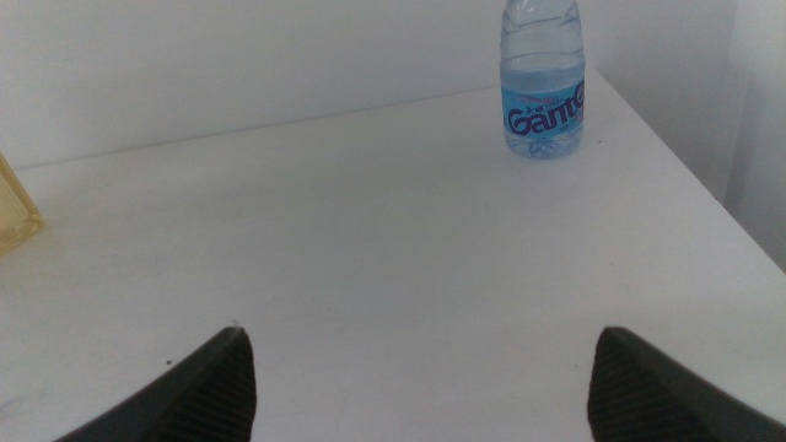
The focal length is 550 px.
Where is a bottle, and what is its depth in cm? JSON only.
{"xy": [542, 47], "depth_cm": 41.6}
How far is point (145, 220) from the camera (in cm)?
49.3
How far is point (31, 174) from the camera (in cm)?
61.0
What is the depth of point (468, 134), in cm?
52.9
